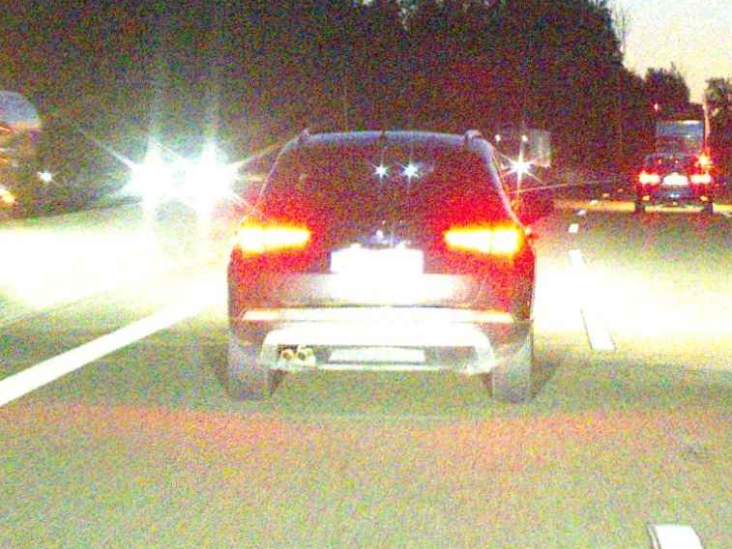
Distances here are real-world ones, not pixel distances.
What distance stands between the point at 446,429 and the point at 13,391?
3353mm

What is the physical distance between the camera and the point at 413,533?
13012 millimetres

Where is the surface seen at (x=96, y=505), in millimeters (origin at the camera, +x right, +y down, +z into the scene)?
(-1120, 957, 13882)

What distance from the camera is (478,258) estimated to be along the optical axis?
16.6 meters

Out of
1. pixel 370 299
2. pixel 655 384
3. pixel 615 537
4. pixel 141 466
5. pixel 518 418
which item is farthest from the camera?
pixel 655 384

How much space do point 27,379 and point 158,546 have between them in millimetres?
8210

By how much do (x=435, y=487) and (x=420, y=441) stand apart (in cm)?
221

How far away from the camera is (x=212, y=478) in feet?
49.3

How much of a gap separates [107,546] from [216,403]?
6512 millimetres

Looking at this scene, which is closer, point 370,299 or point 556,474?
point 556,474

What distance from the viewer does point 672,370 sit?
72.5ft

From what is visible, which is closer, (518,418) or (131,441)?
(131,441)

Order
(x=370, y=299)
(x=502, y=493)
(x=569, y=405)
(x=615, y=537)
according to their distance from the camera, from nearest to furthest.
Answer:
(x=615, y=537) < (x=502, y=493) < (x=370, y=299) < (x=569, y=405)

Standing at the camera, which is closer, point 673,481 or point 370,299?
point 673,481

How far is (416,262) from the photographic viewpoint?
16.7 metres

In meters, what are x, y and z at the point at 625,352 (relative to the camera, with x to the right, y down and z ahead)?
(1.88, 0.56, 23.94)

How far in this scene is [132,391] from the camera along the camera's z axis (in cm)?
1990

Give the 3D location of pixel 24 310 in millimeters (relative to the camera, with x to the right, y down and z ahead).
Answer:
(-2771, 288, 27097)

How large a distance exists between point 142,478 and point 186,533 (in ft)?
6.77

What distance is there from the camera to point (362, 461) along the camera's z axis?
15.7 meters

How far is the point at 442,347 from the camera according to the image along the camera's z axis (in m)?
16.6

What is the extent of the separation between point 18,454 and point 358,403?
367 cm

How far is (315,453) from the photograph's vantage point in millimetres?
16177
